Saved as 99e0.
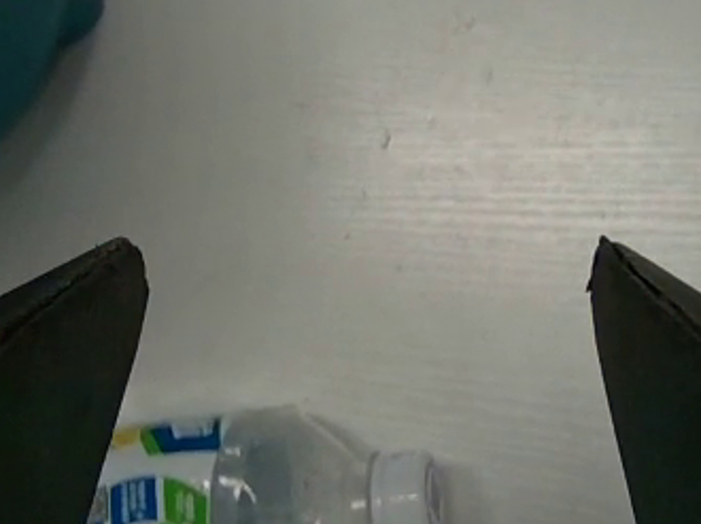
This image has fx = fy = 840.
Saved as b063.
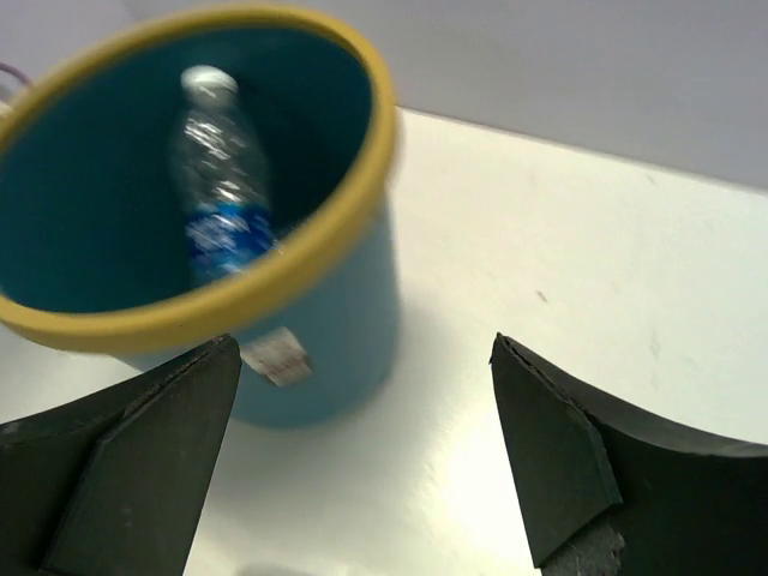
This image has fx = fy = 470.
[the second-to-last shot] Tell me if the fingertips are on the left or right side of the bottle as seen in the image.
Right.
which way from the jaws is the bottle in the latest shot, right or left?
Left.
